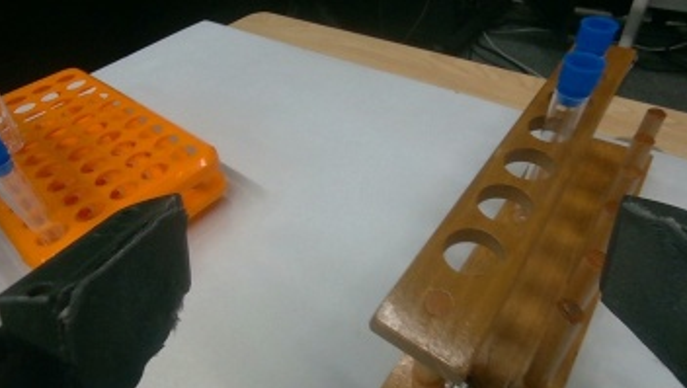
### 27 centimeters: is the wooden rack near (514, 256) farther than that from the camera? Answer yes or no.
No

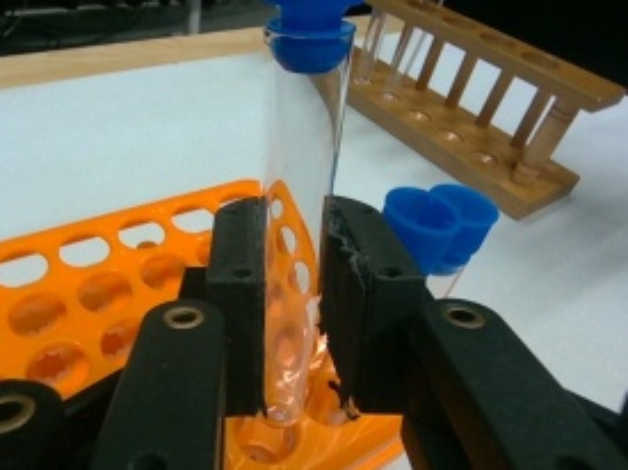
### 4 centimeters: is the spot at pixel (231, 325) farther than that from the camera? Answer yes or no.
Yes

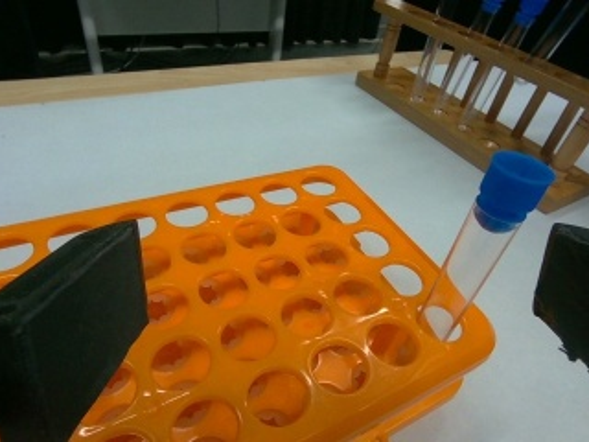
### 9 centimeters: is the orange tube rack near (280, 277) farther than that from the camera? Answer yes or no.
Yes

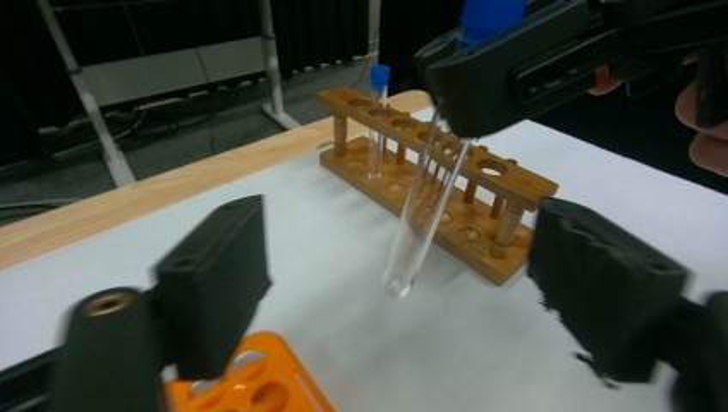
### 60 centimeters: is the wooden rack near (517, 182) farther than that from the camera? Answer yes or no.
No

